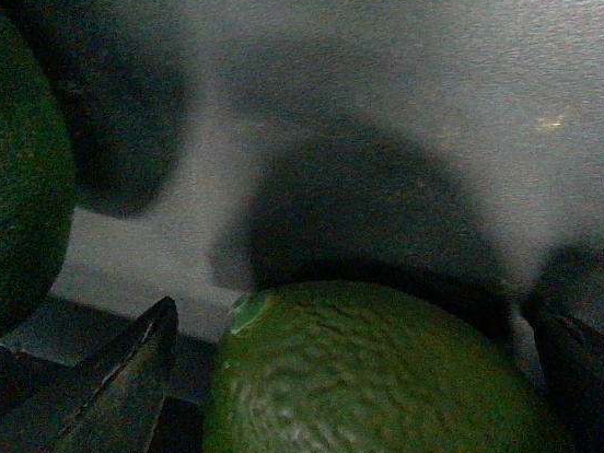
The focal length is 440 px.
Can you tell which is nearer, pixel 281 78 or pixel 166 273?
pixel 281 78

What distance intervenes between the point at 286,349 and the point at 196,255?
4.5 centimetres

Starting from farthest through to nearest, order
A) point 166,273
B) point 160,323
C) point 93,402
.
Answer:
point 166,273, point 160,323, point 93,402

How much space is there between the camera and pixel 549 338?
0.092 m

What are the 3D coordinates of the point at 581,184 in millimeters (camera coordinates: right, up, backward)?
(54, 8, -81)

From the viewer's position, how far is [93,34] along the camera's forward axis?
88mm

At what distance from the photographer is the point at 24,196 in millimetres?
73

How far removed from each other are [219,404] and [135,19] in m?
0.076

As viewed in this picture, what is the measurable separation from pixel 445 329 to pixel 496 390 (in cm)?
1.3

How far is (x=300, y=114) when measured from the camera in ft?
0.287

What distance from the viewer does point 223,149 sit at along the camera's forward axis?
95mm

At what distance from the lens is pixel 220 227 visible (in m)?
0.107

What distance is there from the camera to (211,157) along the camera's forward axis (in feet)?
0.318

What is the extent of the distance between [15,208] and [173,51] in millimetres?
41

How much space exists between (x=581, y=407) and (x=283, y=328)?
0.197 ft

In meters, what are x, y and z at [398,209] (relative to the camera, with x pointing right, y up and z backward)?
(0.021, 0.004, -0.093)

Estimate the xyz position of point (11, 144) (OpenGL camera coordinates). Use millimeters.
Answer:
(-46, 13, -70)

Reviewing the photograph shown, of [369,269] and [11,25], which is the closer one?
[11,25]

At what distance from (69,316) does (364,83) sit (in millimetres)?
112

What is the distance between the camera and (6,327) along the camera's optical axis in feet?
0.276

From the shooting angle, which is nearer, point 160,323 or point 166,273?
point 160,323

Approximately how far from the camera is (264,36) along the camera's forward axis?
81 millimetres

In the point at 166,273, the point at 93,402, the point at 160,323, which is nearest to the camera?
the point at 93,402
